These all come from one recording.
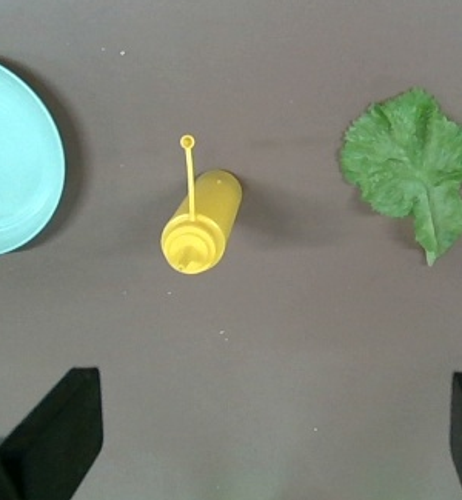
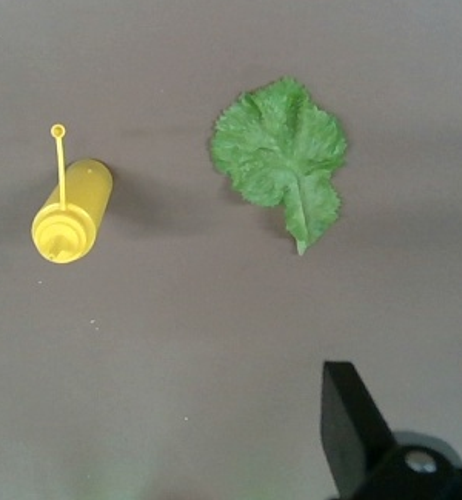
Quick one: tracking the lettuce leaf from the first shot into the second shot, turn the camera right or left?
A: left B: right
A
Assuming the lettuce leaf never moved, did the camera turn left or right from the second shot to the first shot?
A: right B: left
B
